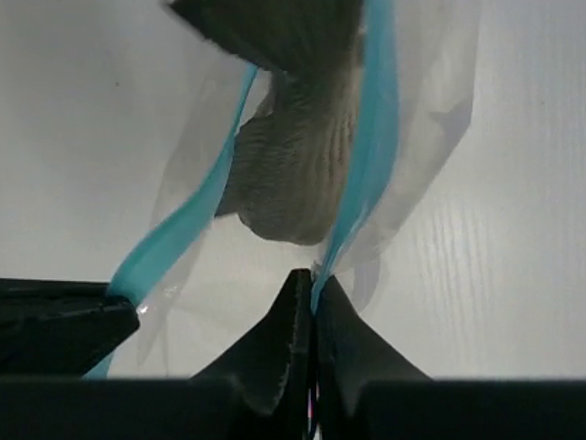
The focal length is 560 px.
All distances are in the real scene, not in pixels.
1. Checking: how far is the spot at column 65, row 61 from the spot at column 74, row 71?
0.7 centimetres.
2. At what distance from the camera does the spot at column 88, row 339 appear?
16.6 centimetres.
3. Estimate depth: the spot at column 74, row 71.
29.8 centimetres.
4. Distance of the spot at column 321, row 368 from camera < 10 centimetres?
Yep.
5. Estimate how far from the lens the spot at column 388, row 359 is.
8.8 centimetres.
